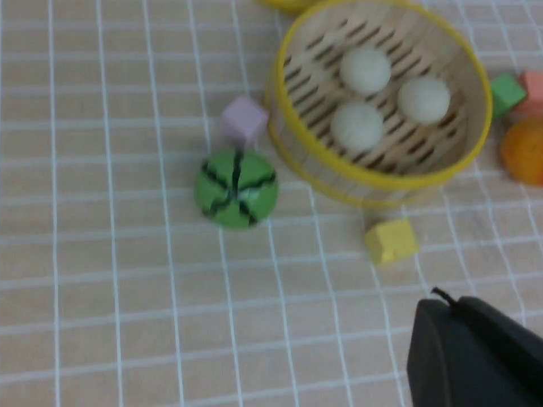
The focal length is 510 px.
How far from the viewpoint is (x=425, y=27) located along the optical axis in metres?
0.566

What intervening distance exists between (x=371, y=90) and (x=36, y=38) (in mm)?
357

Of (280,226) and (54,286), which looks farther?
(280,226)

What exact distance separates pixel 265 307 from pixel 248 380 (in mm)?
65

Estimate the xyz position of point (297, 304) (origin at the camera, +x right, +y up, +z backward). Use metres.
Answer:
(0.025, -0.095, -0.479)

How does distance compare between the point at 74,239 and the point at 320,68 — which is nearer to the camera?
the point at 74,239

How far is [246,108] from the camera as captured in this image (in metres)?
0.512

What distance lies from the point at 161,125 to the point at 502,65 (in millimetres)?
438

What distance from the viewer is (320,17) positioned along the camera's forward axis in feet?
1.803

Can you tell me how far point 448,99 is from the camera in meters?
0.538

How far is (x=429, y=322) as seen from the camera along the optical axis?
0.345 ft

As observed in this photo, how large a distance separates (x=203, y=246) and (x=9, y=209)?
0.179 meters

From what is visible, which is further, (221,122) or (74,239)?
(221,122)

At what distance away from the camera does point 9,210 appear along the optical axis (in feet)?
1.500

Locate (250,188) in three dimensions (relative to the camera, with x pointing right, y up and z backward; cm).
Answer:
(-1.8, 1.3, -43.9)

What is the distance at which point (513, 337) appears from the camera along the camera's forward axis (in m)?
0.099

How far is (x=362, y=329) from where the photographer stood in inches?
19.00

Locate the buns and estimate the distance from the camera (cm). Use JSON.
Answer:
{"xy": [364, 69], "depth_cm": 53.9}
